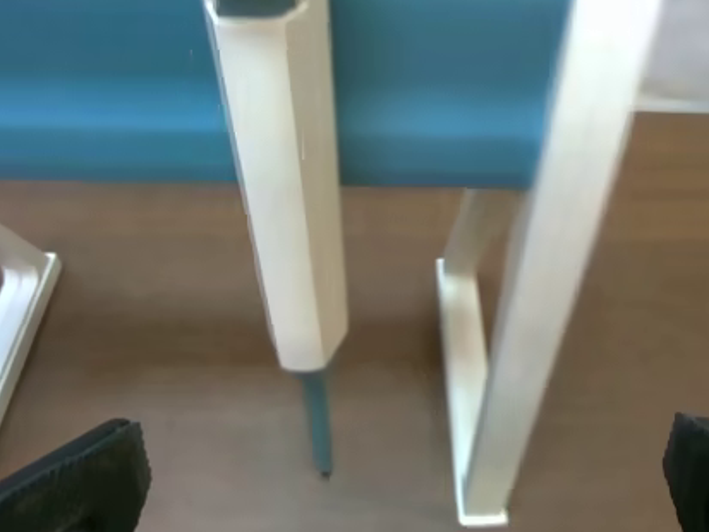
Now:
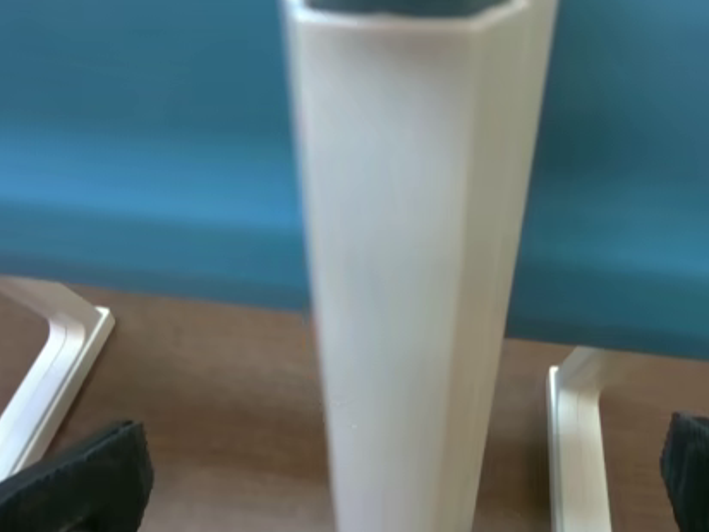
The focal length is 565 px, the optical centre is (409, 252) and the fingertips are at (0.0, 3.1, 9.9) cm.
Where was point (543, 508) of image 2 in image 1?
[439, 364]
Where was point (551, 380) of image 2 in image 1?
[439, 269]
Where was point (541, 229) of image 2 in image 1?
[353, 113]
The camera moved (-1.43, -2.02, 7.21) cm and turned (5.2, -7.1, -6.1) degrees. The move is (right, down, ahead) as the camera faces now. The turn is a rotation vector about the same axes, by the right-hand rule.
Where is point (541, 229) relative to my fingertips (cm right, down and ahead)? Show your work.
Same point in image 1: (353, 113)
Lens distortion: small
Without the rotation = (353, 113) rotated by (-5.2, 7.1, 6.1) degrees = (436, 165)
Shift in x = 436 - 541 = -105 px
Pixels from centre = 436 - 409 = 27 px
Depth = (focal length * move right - pixels from centre * move ahead) / shift = (565 * (-1.43) - 27 * 7.21) / (-105) = (-807.95 - 194.67) / (-105) = -1002.62 / (-105) = 9.5 cm
Right of the camera = (x - centre x) * depth / focal length = (541 - 409) * 9.5 / 565 = 2.2 cm
Down from the camera = (y - centre y) * depth / focal length = (229 - 252) * 9.5 / 565 = -0.4 cm
From the fingertips = (right, down, depth) - fingertips = (2.2, -0.4, 9.5) - (0.0, 3.1, 9.9) = (2.2, -3.5, -0.4) cm
If I closed now, would that point be between the fingertips? no
